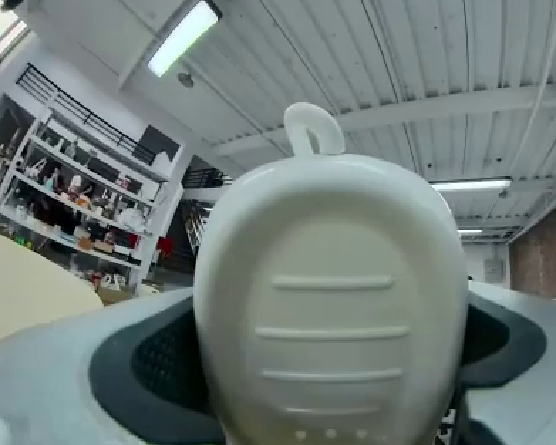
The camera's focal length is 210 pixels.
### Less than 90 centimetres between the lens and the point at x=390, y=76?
No.

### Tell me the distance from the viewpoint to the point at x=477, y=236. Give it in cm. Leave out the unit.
401.6

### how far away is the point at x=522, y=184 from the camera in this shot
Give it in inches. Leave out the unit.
74.5

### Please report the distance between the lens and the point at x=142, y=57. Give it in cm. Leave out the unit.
192.7

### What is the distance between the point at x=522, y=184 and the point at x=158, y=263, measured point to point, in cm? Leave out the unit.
727.6

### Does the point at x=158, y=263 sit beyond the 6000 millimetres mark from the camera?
No.

